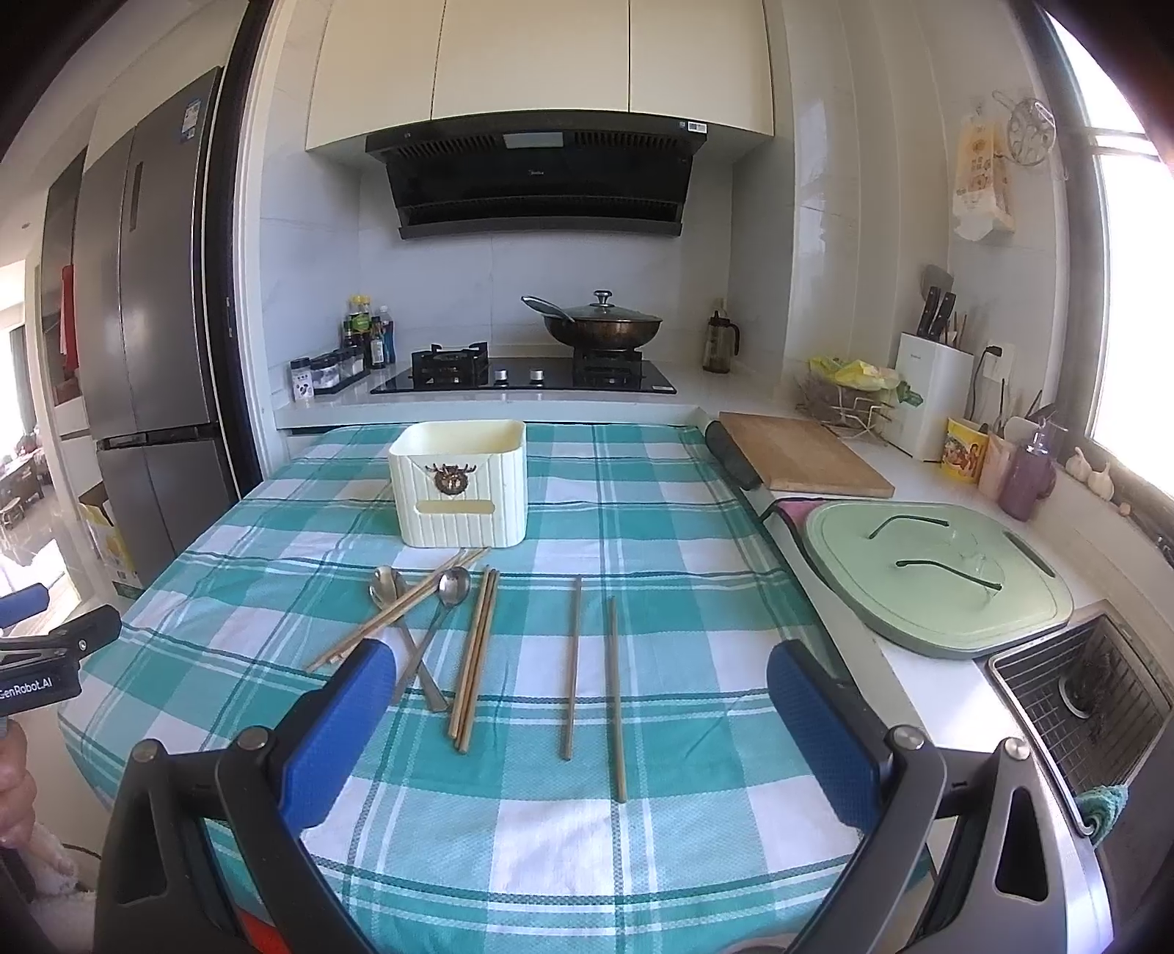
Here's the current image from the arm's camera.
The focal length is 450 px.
estimated depth of the green board located at (939,577): 0.355m
the cream utensil box located at (458,475) span across: 0.158m
